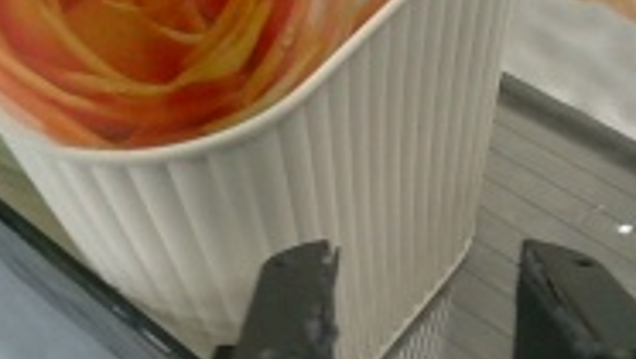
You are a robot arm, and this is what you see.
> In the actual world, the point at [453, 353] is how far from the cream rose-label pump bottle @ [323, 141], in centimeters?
11.9 cm
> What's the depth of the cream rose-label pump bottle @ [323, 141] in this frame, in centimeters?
9.2 cm
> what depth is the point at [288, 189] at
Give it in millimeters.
90 mm
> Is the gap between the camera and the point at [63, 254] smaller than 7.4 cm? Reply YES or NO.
NO
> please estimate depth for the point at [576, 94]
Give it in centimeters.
23.3 cm
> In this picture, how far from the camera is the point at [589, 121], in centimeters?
23.4 cm
